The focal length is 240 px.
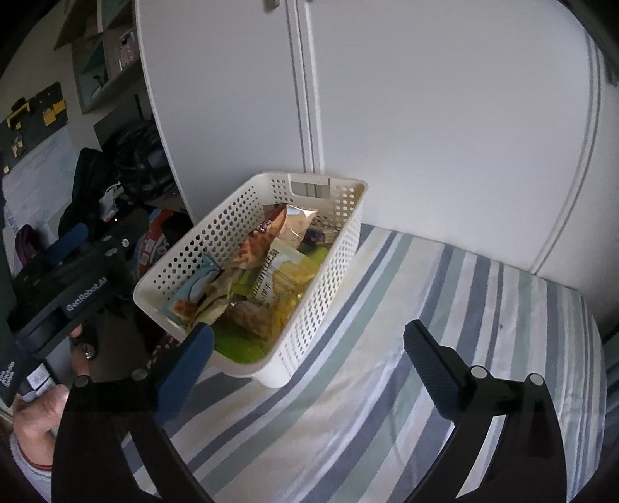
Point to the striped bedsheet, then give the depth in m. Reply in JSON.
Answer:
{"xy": [444, 329], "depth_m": 0.259}

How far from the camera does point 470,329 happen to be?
252 mm

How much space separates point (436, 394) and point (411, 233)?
35.0 cm

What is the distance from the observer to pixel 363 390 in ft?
0.73

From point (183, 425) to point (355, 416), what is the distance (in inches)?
7.37

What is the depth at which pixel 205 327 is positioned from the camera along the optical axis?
0.10 meters

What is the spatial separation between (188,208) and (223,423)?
621 millimetres

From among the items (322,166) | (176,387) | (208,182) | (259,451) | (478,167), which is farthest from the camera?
(208,182)

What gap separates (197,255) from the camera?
29.6 centimetres

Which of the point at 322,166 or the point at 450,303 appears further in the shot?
the point at 322,166

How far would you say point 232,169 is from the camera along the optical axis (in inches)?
18.26

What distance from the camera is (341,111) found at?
0.30m

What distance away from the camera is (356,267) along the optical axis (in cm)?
34.7

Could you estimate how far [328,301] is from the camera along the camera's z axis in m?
0.28

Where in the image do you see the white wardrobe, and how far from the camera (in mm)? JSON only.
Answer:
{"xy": [425, 116], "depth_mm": 247}

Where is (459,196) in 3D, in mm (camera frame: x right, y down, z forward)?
(221, -86, 297)

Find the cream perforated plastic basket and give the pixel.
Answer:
[328,278]

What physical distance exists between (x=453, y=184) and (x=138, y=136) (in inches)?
40.00

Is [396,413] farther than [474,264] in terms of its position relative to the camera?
No

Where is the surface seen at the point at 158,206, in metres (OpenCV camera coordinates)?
(-0.580, -0.181, 0.762)
